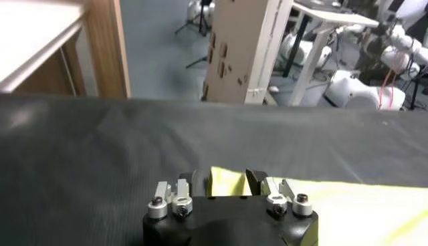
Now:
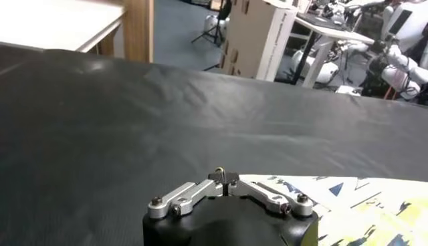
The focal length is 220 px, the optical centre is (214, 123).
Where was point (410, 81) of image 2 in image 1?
[413, 63]
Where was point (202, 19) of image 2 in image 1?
[184, 7]
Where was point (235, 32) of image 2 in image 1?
[222, 24]
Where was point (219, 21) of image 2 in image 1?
[203, 7]
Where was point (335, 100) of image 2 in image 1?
[370, 126]
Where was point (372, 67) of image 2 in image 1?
[370, 49]
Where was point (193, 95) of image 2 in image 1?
[175, 157]
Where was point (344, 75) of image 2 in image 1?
[337, 57]
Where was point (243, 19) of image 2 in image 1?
[231, 7]
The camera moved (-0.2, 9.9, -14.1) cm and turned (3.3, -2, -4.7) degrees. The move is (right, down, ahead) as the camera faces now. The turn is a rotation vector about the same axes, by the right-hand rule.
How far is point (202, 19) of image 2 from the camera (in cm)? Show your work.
In image 1: (184, 7)
Lens distortion: small
Without the rotation = (184, 7) rotated by (-3.3, 2, 4.7) degrees = (201, 21)
Shift in y = 21 - 19 = 2 px, too small to triangulate
Depth: about 440.0 cm
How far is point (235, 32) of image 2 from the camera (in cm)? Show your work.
In image 1: (222, 24)
Lens distortion: small
Without the rotation = (222, 24) rotated by (-3.3, 2, 4.7) degrees = (237, 40)
Shift in y = 40 - 32 = 8 px, too small to triangulate
Depth: about 149.9 cm
